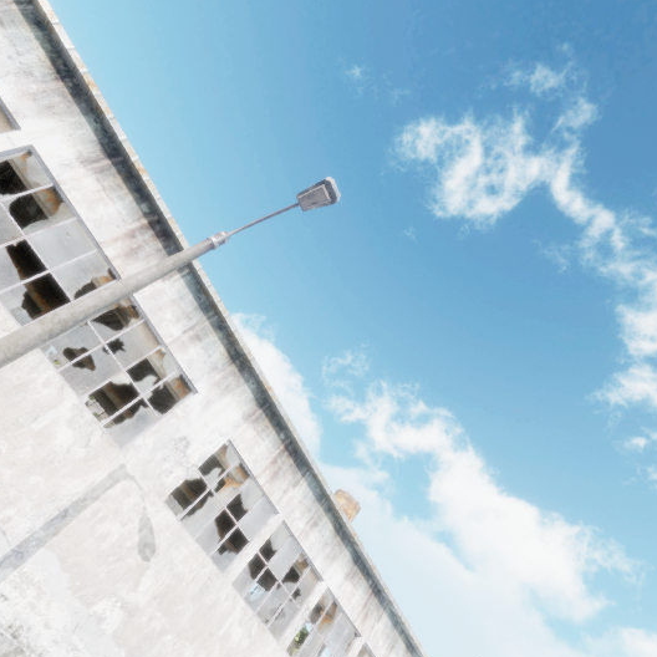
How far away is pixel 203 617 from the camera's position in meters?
12.9

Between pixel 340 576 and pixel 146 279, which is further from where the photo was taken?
pixel 340 576

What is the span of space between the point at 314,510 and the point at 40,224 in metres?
19.1

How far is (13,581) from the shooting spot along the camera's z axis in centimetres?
972

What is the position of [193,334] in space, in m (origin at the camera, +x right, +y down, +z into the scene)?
(-4.28, 0.17, 12.79)

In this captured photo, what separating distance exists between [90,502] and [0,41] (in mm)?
11546

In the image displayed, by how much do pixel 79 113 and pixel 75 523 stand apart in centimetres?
1072

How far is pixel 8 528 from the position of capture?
31.7 ft

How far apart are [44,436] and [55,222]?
678 cm

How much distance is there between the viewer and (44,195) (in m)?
12.6

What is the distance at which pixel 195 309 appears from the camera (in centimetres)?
1286

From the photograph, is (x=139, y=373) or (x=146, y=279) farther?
(x=139, y=373)

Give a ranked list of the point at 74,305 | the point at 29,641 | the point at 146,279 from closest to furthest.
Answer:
1. the point at 74,305
2. the point at 146,279
3. the point at 29,641

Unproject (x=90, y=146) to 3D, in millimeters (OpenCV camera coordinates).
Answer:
(-6411, -4911, 10922)

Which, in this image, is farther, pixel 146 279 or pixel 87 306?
pixel 146 279

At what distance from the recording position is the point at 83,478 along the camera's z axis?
35.2 feet

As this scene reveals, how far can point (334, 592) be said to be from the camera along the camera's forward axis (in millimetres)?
16736

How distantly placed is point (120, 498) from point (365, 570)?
1183 cm

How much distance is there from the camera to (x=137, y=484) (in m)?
11.6

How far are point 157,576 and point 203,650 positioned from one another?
3232mm

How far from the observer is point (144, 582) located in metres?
11.7

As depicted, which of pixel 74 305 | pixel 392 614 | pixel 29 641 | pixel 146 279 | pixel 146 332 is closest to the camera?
pixel 74 305

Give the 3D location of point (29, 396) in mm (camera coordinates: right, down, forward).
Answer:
(-7280, 1643, 9975)
